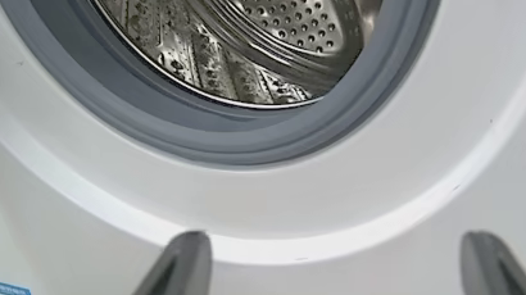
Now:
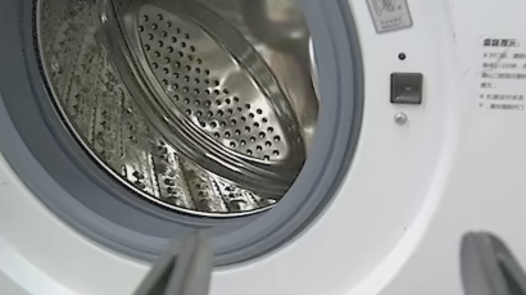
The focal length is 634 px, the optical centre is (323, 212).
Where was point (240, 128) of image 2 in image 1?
[290, 16]
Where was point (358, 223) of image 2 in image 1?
[432, 114]
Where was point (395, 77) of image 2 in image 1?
out of view
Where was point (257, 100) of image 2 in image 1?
out of view
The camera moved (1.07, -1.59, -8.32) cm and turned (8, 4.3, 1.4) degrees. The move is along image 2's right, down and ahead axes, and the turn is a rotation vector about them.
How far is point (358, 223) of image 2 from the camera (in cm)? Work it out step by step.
Same point in image 1: (432, 114)
Lens distortion: small
Without the rotation = (432, 114) rotated by (-8, -4.3, -1.4) degrees = (381, 202)
Disparity in x = 381 - 358 = 23 px
Pixels from centre = 381 - 323 = 58 px
Depth = (focal length * move right - pixels from centre * move ahead) / disparity = (634 * 1.07 - 58 * (-8.32)) / 23 = (678.38 - (-482.56)) / 23 = 1160.94 / 23 = 50.5 cm
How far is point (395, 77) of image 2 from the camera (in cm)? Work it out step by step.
Same point in image 1: out of view, so can't triangulate
Estimated depth: about 44.5 cm
